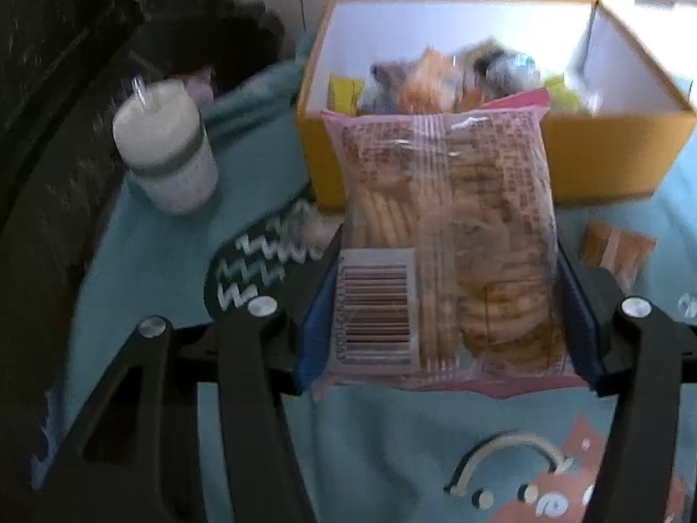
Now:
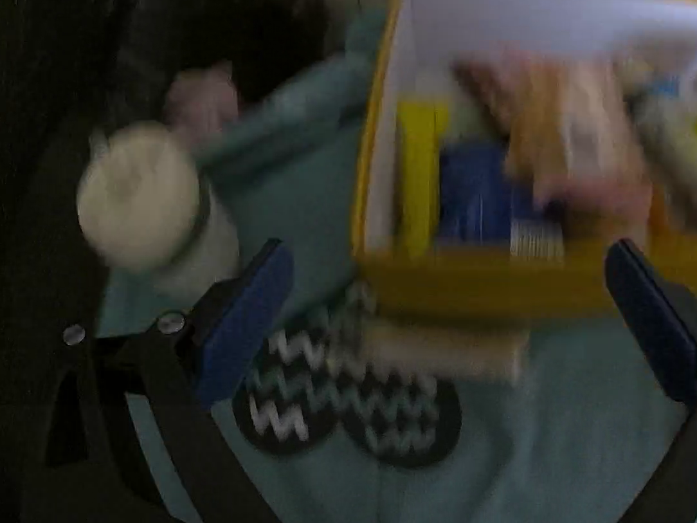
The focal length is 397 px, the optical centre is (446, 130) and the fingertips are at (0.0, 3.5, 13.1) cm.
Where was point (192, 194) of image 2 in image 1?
[196, 123]
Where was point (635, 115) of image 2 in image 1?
[487, 72]
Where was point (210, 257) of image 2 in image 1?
[199, 173]
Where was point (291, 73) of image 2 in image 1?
[258, 69]
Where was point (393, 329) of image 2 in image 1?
[324, 217]
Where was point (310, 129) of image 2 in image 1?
[272, 104]
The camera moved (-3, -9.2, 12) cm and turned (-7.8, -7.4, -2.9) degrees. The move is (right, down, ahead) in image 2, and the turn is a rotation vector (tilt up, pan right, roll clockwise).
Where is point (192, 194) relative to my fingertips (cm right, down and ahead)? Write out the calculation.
Same point in image 1: (196, 123)
Lens distortion: too large to triangulate
Depth ≈ 18.9 cm
Right of the camera ≈ -14.4 cm
Down from the camera ≈ 3.6 cm
From the fingertips = (right, down, depth) - fingertips = (-14.4, 3.6, 18.9) - (0.0, 3.5, 13.1) = (-14.4, 0.1, 5.8) cm
Between the fingers? no
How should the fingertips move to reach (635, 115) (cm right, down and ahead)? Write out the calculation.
Same point in image 1: (487, 72)
Lens distortion: noticeable, but triangulation still works here
Corrected for the turn = (487, 72) rotated by (7.8, 7.4, 2.9) degrees = (546, 17)
Shift in y = 17 - 115 = -98 px
Pixels from centre = 17 - 130 = -113 px
Depth = (focal length * move down - pixels from centre * move ahead) / shift = (397 * (-9.2) - (-113) * 12) / (-98) = (-3652.4 - (-1356)) / (-98) = -2296.4 / (-98) = 23.4 cm
Right of the camera ≈ 12.1 cm
Down from the camera ≈ -1.0 cm
From the fingertips = (right, down, depth) - fingertips = (12.1, -1.0, 23.4) - (0.0, 3.5, 13.1) = (12.1, -4.5, 10.3) cm
Between the fingers? no
